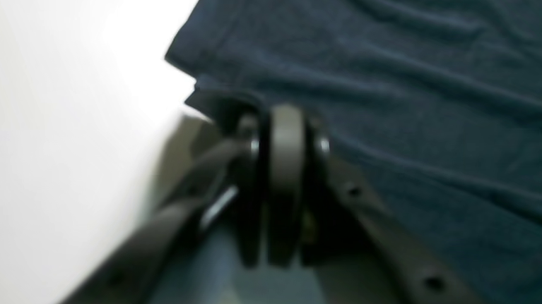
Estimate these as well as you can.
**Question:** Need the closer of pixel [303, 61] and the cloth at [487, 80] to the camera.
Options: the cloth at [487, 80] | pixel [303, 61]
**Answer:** pixel [303, 61]

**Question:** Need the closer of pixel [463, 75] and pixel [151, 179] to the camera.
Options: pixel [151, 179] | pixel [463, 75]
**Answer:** pixel [151, 179]

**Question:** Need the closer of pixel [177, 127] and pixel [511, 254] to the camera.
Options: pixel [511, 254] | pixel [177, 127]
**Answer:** pixel [177, 127]

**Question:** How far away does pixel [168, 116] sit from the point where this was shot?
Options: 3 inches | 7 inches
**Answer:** 7 inches

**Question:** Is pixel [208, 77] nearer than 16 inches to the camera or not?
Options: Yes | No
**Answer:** Yes

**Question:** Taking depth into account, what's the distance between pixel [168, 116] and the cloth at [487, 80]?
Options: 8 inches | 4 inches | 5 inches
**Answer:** 8 inches

